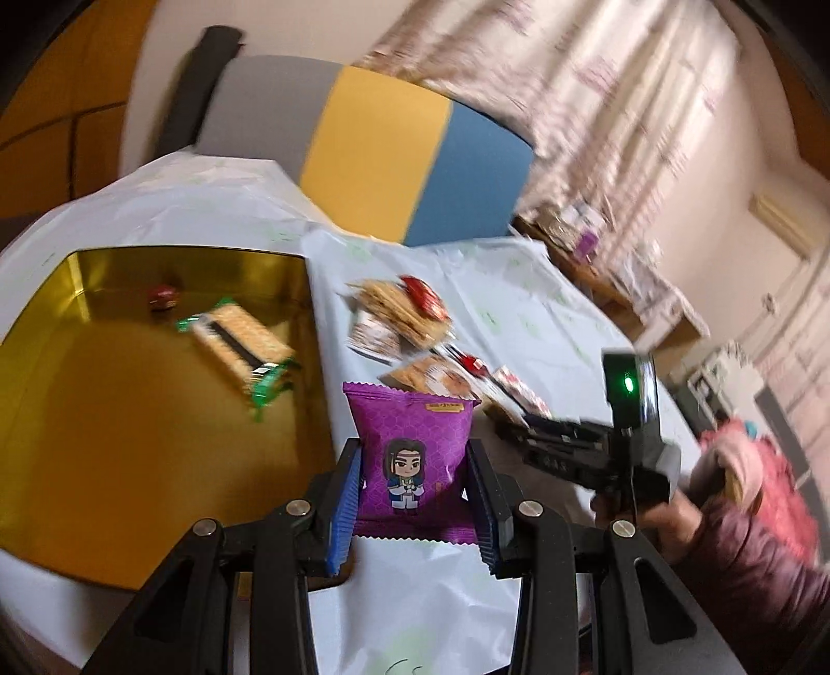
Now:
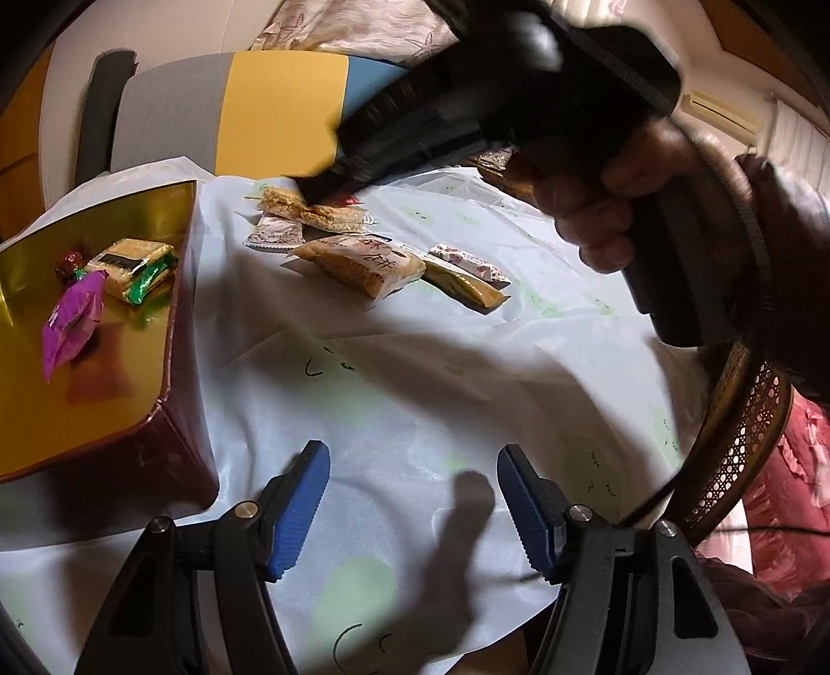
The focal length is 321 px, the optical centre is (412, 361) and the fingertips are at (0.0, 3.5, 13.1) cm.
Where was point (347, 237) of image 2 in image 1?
[436, 364]
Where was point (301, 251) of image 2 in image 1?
[399, 376]
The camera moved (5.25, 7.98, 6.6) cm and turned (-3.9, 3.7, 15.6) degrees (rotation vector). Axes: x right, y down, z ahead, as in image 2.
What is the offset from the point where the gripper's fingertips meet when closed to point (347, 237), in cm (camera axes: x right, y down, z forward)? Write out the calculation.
In image 1: (436, 364)
Lens distortion: too large to triangulate
Estimated depth ≈ 24.1 cm
Right of the camera ≈ -5.3 cm
Down from the camera ≈ -10.0 cm
From the fingertips = (right, down, depth) - fingertips = (-5.3, -10.0, 24.1) - (0.0, 3.5, 13.1) = (-5.3, -13.5, 11.0) cm
If I closed now, would that point be between the fingertips? no
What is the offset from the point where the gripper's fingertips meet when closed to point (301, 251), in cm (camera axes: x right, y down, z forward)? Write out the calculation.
In image 1: (399, 376)
Lens distortion: too large to triangulate
Estimated depth ≈ 21.5 cm
Right of the camera ≈ -8.2 cm
Down from the camera ≈ -8.1 cm
From the fingertips = (right, down, depth) - fingertips = (-8.2, -8.1, 21.5) - (0.0, 3.5, 13.1) = (-8.2, -11.6, 8.4) cm
If I closed now, would that point be between the fingertips? no
